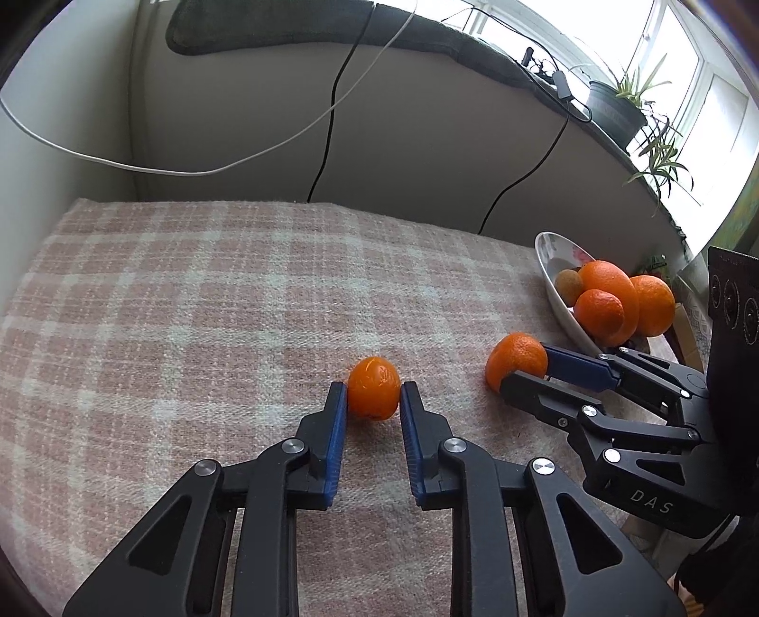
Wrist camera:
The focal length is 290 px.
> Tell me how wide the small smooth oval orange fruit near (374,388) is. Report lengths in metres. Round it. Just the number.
0.02
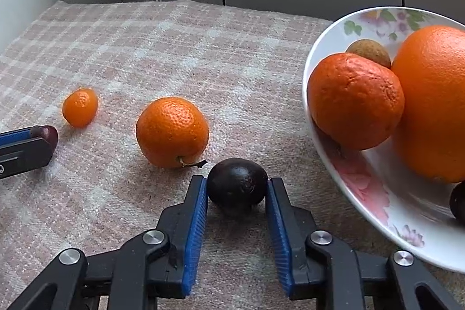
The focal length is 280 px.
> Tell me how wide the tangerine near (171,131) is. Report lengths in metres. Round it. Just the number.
0.04
